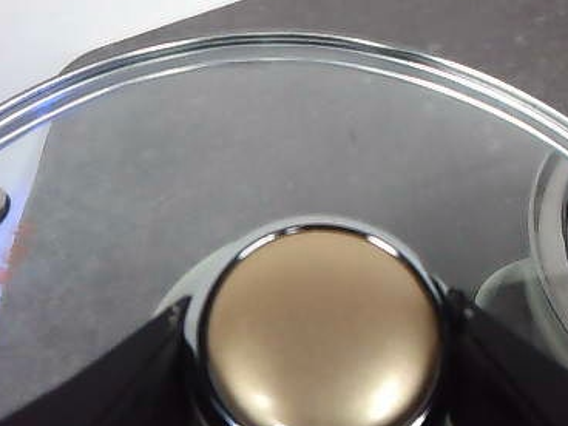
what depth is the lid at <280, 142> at 59.0 cm
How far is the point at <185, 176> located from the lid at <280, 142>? 9.1 cm
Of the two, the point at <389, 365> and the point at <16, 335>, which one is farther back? The point at <16, 335>
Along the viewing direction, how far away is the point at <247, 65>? 21.7 cm
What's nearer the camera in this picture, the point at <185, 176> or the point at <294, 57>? The point at <294, 57>
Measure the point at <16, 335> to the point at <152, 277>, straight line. 14.1 cm
